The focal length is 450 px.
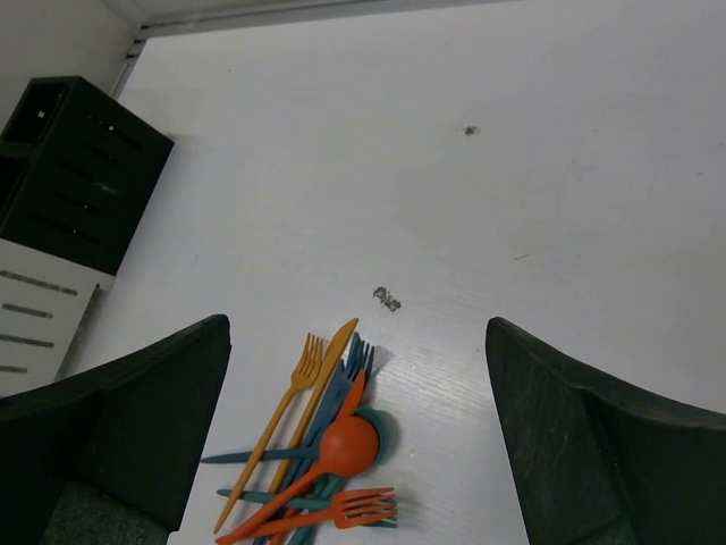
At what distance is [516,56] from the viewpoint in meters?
0.40

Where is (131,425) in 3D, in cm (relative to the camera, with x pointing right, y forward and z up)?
(-4.9, 8.9, -3.2)

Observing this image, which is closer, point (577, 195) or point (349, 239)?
point (577, 195)

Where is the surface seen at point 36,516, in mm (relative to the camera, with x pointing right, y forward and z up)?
(-51, 67, -38)

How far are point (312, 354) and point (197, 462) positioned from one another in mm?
266

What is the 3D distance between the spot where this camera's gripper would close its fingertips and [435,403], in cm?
20.9

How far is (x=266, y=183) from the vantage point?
0.48m

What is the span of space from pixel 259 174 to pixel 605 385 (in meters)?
0.46

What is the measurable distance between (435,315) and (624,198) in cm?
16.5

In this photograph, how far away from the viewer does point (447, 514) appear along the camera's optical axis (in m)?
0.31

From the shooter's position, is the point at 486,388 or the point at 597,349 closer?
the point at 597,349

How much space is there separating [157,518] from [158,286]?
17.70 inches

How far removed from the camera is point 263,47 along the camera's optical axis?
1.857ft

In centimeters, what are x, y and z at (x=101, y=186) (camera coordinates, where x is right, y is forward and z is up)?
(-31.2, 50.8, 9.5)

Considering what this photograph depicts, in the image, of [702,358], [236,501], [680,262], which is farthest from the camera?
[236,501]

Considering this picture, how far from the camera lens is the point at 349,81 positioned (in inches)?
18.95

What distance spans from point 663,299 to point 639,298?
14mm

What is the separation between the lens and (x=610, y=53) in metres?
0.36

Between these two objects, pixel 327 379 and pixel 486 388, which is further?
pixel 327 379

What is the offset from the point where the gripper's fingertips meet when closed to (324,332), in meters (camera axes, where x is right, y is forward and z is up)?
(-0.037, 0.245, -0.036)

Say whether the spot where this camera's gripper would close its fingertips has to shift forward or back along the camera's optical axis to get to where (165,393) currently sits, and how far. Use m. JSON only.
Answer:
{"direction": "back", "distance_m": 0.046}

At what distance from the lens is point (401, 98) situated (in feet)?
1.46

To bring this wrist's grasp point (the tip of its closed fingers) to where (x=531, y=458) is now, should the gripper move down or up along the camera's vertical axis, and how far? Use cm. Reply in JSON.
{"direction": "down", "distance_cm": 2.6}

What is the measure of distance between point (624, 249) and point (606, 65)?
162 millimetres

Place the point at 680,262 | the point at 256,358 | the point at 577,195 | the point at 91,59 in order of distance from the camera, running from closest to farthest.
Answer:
the point at 680,262 < the point at 577,195 < the point at 256,358 < the point at 91,59

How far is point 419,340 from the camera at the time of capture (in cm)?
35.5

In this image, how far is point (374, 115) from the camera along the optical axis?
0.45 meters
